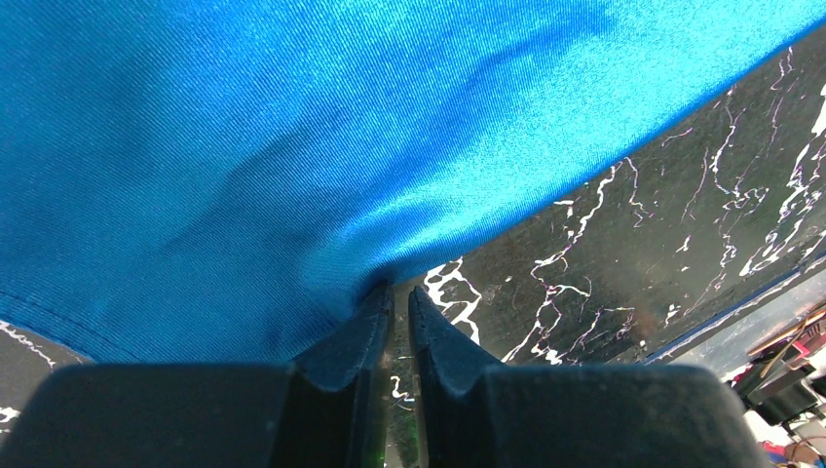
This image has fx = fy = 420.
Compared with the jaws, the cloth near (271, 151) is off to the left.
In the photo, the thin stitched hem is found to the left of the gripper.
